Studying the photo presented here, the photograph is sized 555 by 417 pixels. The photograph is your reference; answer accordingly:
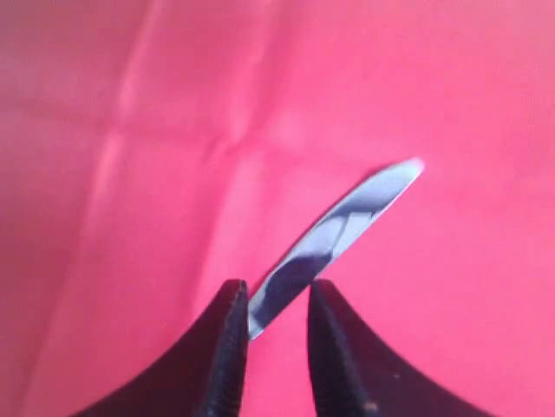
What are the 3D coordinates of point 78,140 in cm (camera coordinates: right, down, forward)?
(-8.9, -2.3, 19.4)

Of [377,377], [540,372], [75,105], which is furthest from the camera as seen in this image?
[75,105]

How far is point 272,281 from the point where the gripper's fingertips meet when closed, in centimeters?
5.6

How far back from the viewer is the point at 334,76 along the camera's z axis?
0.640ft

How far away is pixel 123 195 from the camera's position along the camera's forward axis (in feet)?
0.617

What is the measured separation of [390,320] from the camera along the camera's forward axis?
0.171 metres

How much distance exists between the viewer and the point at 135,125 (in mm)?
194

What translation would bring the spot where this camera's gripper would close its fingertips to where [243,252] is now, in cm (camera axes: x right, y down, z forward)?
(-1.5, -0.8, 6.0)

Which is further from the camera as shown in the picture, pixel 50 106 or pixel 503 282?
pixel 50 106

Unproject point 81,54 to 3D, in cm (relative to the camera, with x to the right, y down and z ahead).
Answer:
(-9.2, -6.5, 20.4)

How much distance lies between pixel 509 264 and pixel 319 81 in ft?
0.363

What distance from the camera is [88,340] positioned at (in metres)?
0.177

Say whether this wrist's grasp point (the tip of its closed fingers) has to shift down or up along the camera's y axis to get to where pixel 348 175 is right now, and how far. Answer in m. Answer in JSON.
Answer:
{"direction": "up", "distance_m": 0.041}

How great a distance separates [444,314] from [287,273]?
64mm

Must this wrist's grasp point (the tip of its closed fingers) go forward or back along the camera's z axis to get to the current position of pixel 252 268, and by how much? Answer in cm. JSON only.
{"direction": "forward", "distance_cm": 5.8}

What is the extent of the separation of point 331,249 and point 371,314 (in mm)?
30

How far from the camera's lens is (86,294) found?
18.0 centimetres

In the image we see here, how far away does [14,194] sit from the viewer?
7.42 inches

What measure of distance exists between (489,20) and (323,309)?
16.9cm

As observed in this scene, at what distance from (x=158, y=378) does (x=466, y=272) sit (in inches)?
5.53

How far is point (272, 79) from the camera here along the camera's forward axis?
0.196 m

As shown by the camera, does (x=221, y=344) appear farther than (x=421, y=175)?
No

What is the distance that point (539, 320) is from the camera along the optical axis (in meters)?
0.168

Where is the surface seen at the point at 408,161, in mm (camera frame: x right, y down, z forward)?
(57, -13, 183)

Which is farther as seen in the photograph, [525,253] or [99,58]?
[99,58]

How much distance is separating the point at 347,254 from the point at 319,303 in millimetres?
79

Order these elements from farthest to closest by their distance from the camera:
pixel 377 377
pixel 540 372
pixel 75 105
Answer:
pixel 75 105 → pixel 540 372 → pixel 377 377
